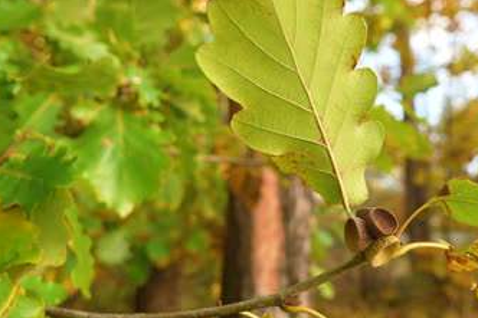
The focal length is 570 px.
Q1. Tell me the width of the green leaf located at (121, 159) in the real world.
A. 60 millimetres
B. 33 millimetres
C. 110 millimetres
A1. A.

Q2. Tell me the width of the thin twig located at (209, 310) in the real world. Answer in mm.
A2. 4 millimetres

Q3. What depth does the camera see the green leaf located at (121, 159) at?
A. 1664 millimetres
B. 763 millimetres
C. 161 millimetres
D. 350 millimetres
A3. D.

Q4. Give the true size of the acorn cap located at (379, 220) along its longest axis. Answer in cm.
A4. 1.5 centimetres

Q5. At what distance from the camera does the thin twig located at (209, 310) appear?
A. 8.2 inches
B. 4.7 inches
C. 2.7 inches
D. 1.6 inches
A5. A.

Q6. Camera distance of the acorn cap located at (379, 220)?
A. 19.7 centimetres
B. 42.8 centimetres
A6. A.

